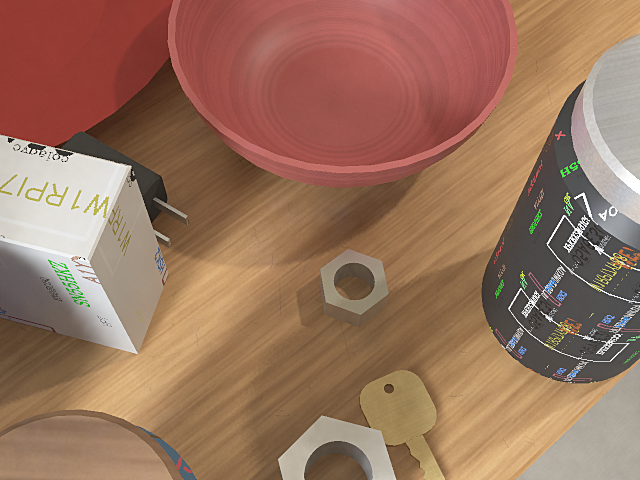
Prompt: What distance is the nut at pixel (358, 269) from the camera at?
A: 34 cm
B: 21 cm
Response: A

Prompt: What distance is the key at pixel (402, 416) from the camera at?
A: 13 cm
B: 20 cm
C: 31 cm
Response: C

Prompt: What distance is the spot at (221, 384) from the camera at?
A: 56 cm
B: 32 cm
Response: B

